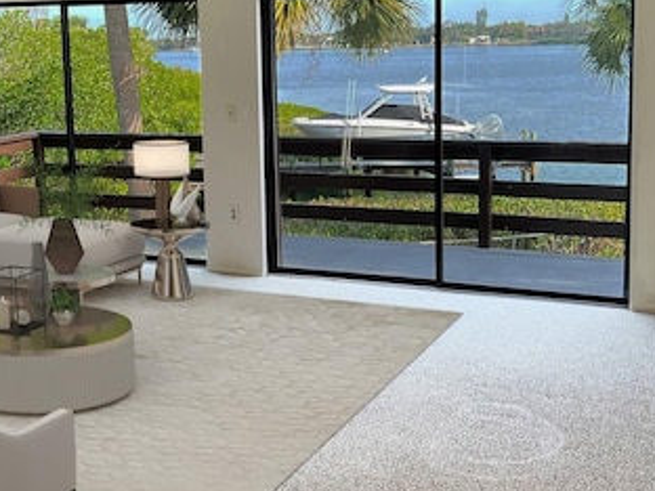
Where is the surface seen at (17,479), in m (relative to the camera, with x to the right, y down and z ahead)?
(-0.96, 0.73, 3.04)

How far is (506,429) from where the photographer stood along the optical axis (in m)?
4.47

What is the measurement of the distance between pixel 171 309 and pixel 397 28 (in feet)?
8.24

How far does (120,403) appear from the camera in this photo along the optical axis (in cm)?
474

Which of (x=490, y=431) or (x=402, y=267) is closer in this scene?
(x=490, y=431)

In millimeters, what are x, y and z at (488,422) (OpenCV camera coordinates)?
(719, 795, 4546)

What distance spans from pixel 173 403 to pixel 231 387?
1.18 feet

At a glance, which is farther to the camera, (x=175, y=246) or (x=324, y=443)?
(x=175, y=246)

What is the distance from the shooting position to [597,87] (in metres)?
6.36

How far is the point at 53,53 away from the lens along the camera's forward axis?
26.1ft

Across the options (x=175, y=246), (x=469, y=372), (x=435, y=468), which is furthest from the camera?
(x=175, y=246)

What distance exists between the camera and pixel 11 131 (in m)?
8.28

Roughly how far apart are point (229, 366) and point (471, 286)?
2.26 meters

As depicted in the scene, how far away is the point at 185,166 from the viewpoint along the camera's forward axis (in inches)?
264

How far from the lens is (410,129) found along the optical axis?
6.94 metres

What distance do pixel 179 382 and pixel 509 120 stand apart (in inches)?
118

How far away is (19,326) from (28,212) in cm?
268

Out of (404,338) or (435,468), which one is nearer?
(435,468)

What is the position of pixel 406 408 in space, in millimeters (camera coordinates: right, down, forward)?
(366, 763, 4720)

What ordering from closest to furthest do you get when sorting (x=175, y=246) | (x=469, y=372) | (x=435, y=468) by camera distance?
(x=435, y=468)
(x=469, y=372)
(x=175, y=246)

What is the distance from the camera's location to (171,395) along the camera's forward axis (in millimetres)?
4865

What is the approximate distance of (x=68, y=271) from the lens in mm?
5353

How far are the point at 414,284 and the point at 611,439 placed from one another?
286 centimetres
